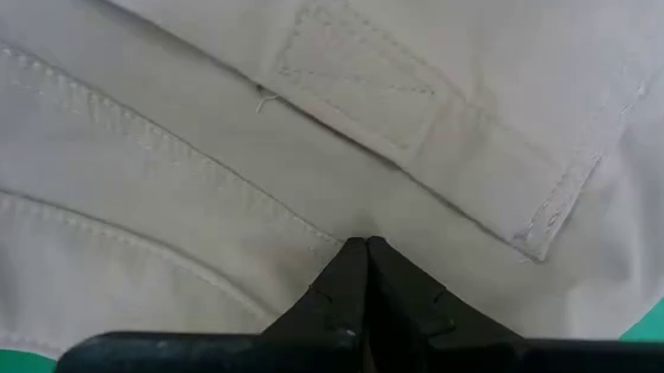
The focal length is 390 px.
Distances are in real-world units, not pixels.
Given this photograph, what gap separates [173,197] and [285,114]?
0.124 feet

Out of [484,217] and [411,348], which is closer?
[411,348]

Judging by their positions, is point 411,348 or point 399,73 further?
point 399,73

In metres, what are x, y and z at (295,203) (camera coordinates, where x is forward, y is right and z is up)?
(0.106, -0.010, -0.005)

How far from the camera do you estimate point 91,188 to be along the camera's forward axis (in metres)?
0.102

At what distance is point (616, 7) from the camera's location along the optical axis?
108mm

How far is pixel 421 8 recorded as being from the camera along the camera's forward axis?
0.101 m

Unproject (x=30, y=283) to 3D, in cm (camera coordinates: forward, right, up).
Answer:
(10.1, -8.3, -2.6)

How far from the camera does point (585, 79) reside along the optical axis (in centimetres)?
10.8

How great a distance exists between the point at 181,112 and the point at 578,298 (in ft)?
0.407

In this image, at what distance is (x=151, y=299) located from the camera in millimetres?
104

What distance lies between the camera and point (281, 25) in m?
0.096

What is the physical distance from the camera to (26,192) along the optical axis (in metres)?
0.101

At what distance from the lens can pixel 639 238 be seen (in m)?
0.116

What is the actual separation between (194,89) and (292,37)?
2.8 centimetres

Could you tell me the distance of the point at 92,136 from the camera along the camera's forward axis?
0.099m

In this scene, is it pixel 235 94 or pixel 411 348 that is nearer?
pixel 411 348

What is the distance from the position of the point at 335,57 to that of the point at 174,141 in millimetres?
48

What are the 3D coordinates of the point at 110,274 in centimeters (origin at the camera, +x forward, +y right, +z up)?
(10.3, -6.1, -2.4)

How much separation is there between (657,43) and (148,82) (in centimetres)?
14.0

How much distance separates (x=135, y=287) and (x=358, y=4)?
0.096 m
